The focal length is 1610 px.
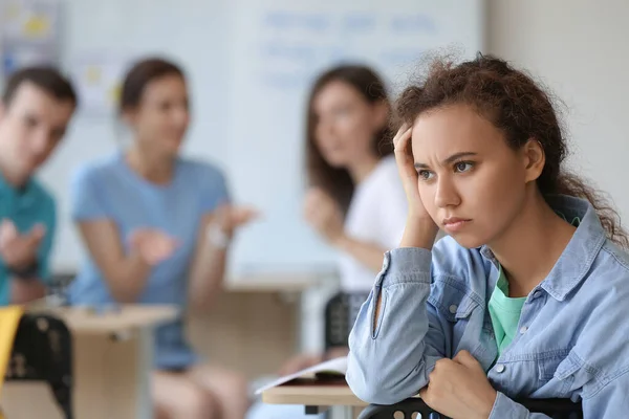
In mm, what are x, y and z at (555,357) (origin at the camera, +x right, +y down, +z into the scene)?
(366, 226, 2457)

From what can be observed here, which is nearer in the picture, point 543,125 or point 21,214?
point 543,125

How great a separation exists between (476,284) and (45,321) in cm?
197

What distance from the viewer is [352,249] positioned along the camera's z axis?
5.47 metres

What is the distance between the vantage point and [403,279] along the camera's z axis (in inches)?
102

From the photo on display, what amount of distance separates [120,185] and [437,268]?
412 cm

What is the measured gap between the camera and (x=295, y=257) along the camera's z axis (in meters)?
8.18

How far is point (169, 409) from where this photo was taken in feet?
19.3

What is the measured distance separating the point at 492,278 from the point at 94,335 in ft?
10.8

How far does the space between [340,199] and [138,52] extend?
8.26ft

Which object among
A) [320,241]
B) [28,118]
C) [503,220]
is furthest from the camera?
[320,241]

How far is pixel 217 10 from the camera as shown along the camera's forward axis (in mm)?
8523

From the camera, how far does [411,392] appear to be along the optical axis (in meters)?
2.56

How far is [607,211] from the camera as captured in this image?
118 inches

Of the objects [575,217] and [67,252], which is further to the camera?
[67,252]

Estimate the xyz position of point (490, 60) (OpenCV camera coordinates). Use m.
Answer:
(0.29, -0.25, 2.68)

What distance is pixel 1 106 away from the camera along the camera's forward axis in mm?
6475

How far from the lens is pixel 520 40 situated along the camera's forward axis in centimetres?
801

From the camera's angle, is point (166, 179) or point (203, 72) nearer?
point (166, 179)

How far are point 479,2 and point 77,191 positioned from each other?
235 cm

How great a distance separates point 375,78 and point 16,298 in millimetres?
1610

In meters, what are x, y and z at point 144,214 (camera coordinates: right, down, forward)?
(-0.72, 0.02, 6.85)

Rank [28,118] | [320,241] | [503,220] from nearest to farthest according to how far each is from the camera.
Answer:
1. [503,220]
2. [28,118]
3. [320,241]
